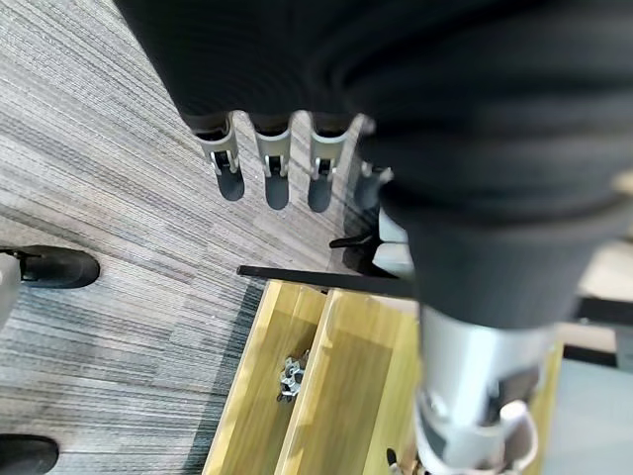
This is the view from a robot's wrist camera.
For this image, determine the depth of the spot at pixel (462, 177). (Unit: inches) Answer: ~1.7 inches
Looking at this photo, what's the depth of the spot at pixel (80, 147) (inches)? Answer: ~19.7 inches
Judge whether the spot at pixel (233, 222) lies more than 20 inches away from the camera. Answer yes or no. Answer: yes
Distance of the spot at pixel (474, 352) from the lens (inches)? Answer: ~2.5 inches
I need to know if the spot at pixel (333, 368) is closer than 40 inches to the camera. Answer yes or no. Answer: yes
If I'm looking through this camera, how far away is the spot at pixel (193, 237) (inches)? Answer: ~24.6 inches
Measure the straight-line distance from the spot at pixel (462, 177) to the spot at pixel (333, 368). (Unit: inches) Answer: ~19.5 inches
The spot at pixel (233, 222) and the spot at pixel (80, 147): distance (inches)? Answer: ~11.2 inches
